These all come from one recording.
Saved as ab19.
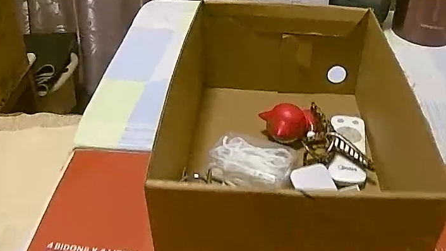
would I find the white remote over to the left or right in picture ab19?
Right.
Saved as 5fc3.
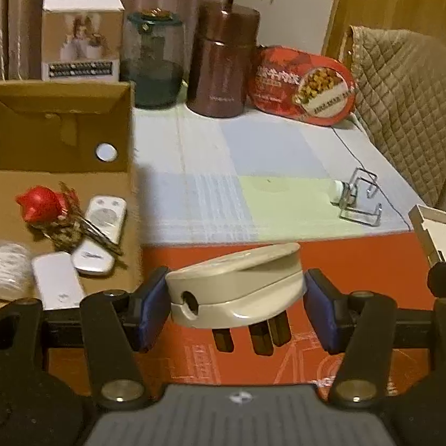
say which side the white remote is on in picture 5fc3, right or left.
Left.
